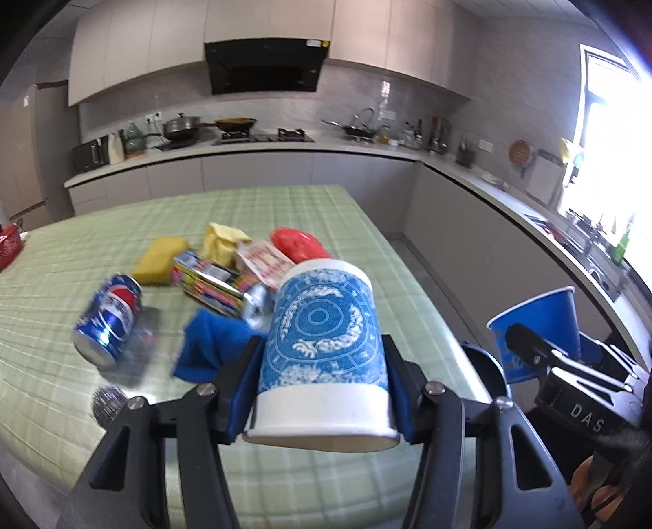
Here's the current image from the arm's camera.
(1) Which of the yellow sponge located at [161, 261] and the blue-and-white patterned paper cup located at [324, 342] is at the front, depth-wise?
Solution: blue-and-white patterned paper cup
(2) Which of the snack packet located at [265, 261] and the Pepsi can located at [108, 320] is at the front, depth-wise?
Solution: Pepsi can
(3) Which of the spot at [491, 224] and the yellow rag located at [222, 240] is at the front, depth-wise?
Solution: yellow rag located at [222, 240]
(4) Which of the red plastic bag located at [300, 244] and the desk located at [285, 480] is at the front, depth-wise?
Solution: desk
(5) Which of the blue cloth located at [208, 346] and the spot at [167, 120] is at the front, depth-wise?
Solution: blue cloth located at [208, 346]
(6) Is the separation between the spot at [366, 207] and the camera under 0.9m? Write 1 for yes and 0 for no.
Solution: 0
